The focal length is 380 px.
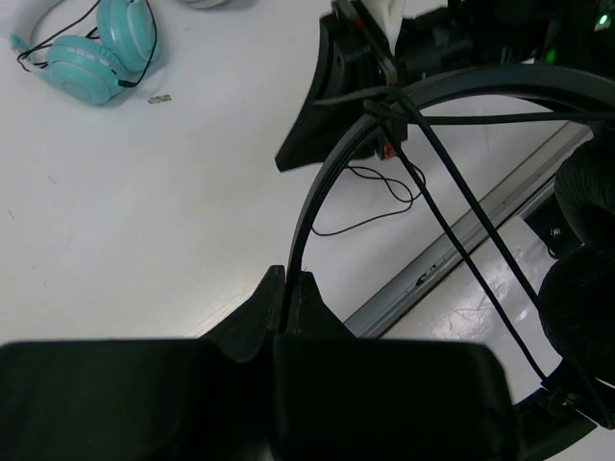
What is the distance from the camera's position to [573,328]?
6.48 inches

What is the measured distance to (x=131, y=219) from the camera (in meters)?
0.47

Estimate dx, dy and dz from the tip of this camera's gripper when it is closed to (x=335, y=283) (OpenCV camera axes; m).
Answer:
(0.041, 0.045, 0.319)

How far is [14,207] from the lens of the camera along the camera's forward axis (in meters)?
0.47

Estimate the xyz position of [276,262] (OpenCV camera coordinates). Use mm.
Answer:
(-39, 36, 471)

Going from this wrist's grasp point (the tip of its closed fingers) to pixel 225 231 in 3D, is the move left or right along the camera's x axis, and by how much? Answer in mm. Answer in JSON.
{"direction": "left", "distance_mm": 97}

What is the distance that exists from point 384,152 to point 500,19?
0.361ft

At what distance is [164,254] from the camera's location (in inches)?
18.43

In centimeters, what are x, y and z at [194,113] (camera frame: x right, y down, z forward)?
(-15.2, -16.2, 50.6)

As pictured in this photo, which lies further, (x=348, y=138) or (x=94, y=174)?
(x=94, y=174)

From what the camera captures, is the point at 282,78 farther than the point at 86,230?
Yes

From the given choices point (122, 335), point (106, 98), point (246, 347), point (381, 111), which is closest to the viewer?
point (246, 347)

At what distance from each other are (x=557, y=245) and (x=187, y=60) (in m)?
0.55

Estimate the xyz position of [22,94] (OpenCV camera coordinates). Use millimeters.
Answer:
(-384, -188, 504)

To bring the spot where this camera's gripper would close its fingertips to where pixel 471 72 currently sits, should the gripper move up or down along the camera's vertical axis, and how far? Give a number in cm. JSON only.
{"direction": "up", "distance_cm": 6.0}

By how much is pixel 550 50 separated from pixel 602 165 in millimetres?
164

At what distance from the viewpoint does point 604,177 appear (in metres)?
0.12

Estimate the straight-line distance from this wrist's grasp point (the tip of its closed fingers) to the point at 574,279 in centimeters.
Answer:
13.2

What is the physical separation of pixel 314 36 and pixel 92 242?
0.41 meters

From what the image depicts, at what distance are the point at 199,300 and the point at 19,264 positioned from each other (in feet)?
0.74

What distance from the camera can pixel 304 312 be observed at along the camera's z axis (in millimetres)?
97

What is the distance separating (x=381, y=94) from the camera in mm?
115

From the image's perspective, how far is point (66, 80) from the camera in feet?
1.47

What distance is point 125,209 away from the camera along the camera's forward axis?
47.7cm

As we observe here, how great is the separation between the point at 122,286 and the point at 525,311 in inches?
19.47

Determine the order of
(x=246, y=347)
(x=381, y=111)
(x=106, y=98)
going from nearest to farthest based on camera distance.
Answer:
(x=246, y=347)
(x=381, y=111)
(x=106, y=98)
